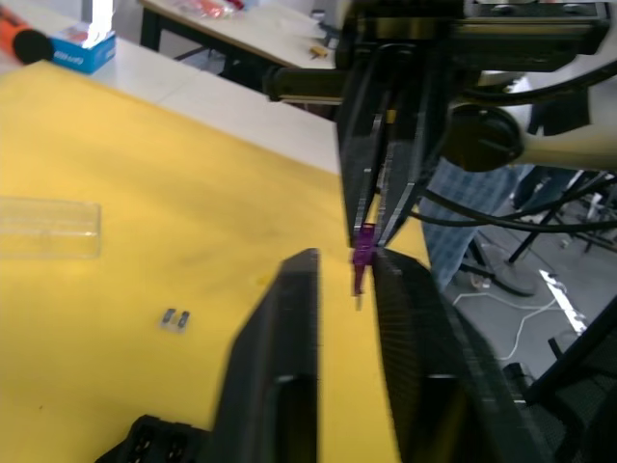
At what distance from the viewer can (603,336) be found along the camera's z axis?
51.1 centimetres

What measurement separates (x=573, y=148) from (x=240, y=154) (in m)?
0.344

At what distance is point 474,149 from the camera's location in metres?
0.280

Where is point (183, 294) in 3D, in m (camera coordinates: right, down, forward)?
(-0.091, 0.052, 0.282)

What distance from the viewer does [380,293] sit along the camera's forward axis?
0.285 feet

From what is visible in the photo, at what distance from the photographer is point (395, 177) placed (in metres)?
0.100

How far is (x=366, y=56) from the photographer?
0.130 meters

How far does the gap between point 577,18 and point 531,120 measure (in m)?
0.176

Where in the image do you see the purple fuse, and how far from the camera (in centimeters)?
(363, 253), 9.1 centimeters

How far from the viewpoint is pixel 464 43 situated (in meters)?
0.120

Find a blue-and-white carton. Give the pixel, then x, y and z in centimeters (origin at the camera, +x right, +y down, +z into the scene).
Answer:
(82, 53), at (-28.6, -21.7, 48.6)

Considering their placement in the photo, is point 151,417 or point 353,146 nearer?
point 353,146

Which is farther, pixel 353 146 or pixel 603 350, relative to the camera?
pixel 603 350

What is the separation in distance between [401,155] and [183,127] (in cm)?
43.9

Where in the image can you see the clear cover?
[48, 227]

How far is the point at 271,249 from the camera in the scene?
1.149ft

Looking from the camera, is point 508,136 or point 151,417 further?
point 508,136

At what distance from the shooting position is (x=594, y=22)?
0.117 metres

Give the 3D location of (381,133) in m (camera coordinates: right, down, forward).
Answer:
(0.023, -0.027, 0.115)

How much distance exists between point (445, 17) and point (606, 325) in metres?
0.563
